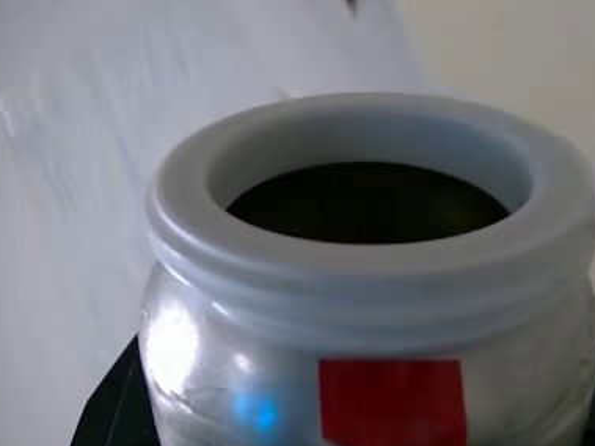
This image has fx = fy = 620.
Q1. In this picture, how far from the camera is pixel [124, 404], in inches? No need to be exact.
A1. 3 inches

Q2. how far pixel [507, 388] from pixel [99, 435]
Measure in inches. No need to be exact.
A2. 2 inches

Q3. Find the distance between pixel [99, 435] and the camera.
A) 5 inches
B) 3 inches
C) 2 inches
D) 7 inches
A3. B) 3 inches

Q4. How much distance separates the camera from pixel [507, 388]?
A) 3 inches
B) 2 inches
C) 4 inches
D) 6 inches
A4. A) 3 inches

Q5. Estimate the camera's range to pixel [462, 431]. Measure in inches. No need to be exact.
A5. 3 inches

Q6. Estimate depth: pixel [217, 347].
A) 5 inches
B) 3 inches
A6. B) 3 inches

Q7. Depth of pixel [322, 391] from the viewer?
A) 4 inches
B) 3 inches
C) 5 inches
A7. B) 3 inches

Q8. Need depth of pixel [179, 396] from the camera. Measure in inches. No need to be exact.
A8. 3 inches

